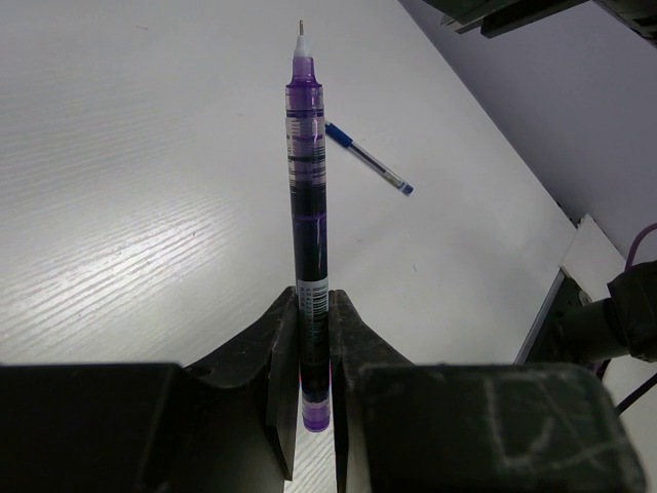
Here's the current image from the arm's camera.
the spot at pixel (99, 34) range from camera = 31.0 cm
the spot at pixel (211, 15) camera range = 38.8 cm
the spot at pixel (1, 238) range from camera = 21.9 cm
sensor-to-spot at pixel (198, 308) distance = 26.1 cm
the spot at pixel (484, 49) z distance from camera = 64.9 cm
extra camera distance the spot at pixel (565, 211) compared to the spot at pixel (490, 31) = 55.8 cm
the spot at pixel (99, 34)–the spot at pixel (211, 15) distance = 11.8 cm
